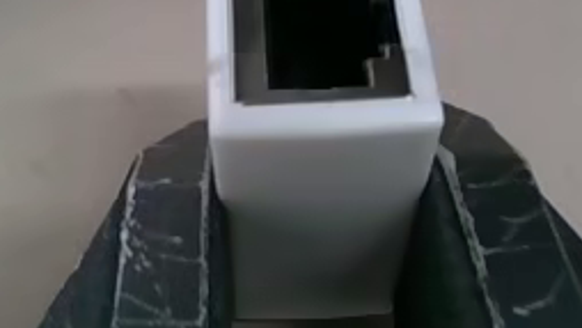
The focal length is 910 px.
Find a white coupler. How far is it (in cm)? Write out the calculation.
Location: (317, 92)
Endpoints: (212, 134), (440, 118)
Apparent size = sqrt((440 - 212)^2 + (134 - 118)^2) = 229 px
True size: about 1.8 cm
Distance from the camera = focal length * true size / apparent size = 910 * 1.8 / 229 = 7.2 cm
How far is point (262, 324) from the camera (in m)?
0.092
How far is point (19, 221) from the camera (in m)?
0.102
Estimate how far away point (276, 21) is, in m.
0.088
